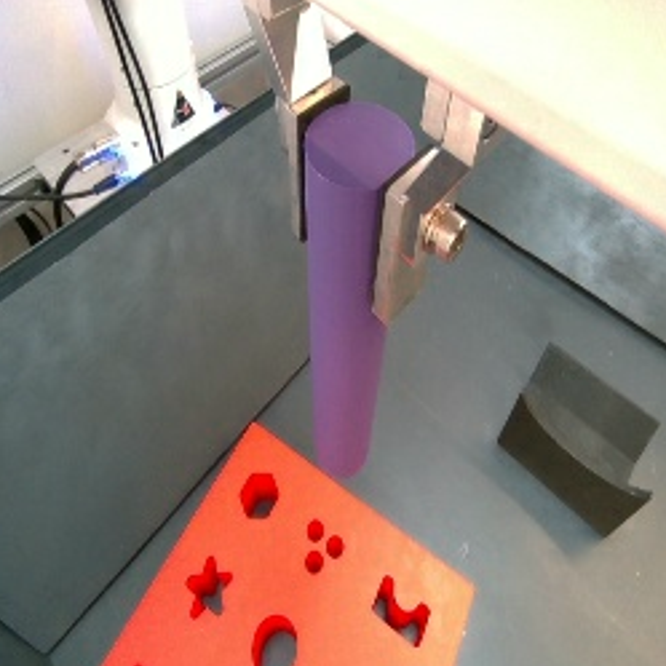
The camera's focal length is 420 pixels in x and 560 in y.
distance from point (343,46) to the board @ (303,571) is roughly 48 cm
Depth-wise, of point (38,530) and point (193,70), the nearer is point (38,530).
The range from the camera to point (231,177) is 45 cm.
Between point (193,70) and point (38,530), the distance is 46 cm.
Relative to the camera, the board @ (303,571) sits at a depth of 35 cm.
